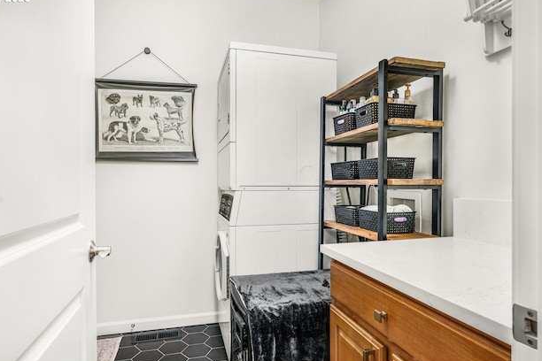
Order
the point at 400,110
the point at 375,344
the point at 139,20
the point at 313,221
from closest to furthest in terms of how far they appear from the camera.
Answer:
1. the point at 375,344
2. the point at 400,110
3. the point at 313,221
4. the point at 139,20

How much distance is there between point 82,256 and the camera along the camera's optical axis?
948 mm

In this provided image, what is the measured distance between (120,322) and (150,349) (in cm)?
45

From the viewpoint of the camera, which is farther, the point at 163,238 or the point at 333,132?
the point at 163,238

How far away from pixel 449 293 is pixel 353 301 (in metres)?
0.39

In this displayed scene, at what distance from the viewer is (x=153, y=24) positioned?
2749 mm

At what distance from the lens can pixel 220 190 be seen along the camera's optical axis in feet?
9.14

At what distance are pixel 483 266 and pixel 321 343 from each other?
0.74 m

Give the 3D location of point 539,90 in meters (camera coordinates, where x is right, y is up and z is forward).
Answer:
(0.35, 0.12, 0.43)

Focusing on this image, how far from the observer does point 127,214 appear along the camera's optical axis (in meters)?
2.72

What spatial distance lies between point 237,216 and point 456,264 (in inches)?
54.5

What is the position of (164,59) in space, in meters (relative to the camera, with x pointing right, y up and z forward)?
(-0.88, 1.00, 2.78)

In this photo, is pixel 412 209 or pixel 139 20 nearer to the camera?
pixel 412 209

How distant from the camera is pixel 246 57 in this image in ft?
7.02

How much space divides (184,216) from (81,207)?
6.29ft

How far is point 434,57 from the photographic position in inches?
65.9

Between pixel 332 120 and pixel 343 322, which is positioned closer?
pixel 343 322

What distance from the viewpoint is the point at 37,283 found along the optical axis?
0.64 m

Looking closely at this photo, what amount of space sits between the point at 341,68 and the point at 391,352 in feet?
7.18

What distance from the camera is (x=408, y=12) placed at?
1.86m

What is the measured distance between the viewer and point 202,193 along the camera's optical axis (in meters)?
2.85

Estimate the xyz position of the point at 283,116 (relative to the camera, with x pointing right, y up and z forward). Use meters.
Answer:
(0.09, 0.43, 2.23)

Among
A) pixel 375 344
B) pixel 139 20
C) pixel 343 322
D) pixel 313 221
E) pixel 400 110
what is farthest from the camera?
pixel 139 20
